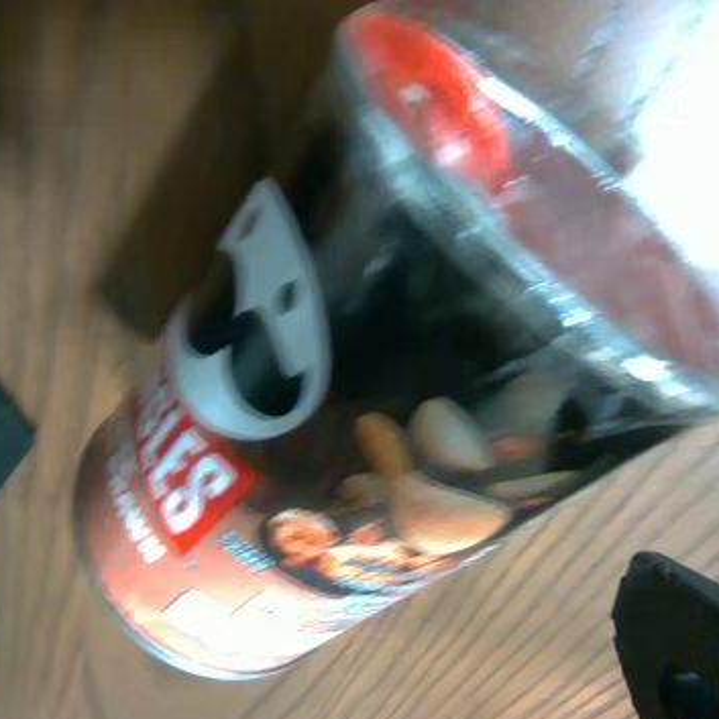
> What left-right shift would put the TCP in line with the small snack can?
right: 0.018 meters
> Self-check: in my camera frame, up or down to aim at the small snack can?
up
